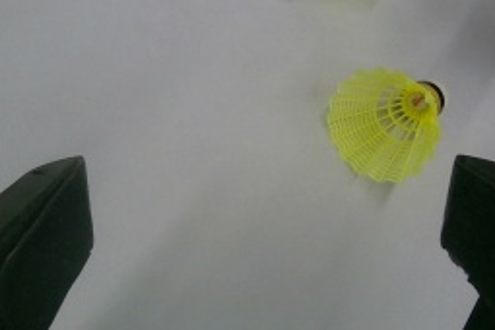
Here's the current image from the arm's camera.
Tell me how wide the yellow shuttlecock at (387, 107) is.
Around 61 mm

